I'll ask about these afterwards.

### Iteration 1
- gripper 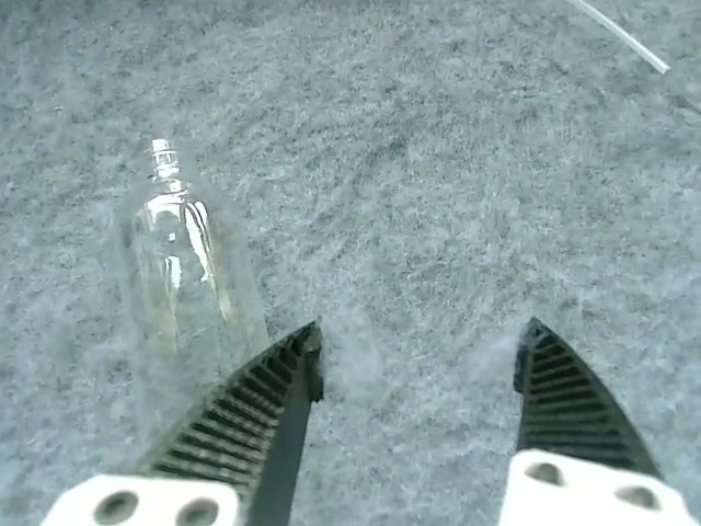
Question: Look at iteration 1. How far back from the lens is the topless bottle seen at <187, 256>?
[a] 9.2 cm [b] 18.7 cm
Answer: b


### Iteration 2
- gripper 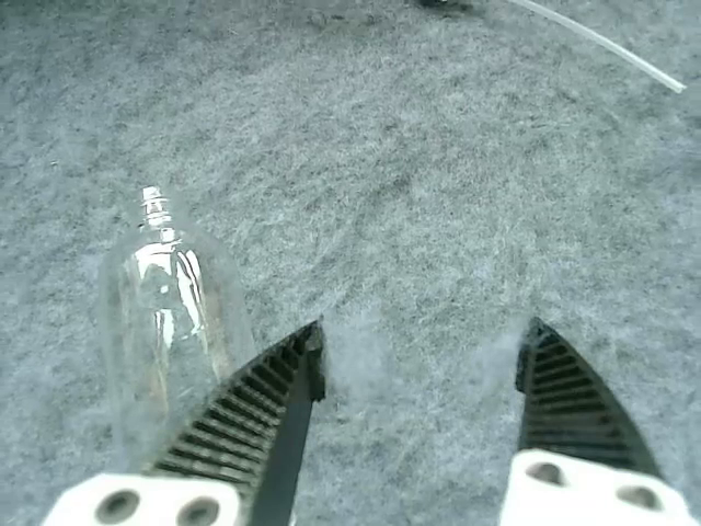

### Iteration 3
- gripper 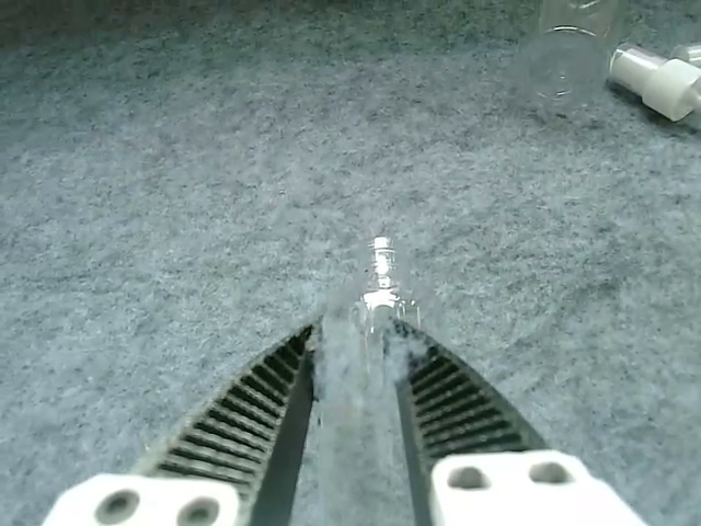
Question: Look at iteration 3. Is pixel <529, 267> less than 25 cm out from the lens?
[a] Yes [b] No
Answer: a

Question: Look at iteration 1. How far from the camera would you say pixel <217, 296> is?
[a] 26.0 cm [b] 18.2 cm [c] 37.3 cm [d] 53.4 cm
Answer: b

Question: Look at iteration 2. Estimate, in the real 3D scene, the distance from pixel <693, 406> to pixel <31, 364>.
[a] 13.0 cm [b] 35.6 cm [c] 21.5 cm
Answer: c

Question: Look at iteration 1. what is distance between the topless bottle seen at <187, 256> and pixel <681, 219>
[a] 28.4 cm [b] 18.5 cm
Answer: b

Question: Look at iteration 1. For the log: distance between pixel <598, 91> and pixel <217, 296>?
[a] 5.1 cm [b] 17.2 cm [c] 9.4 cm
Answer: b

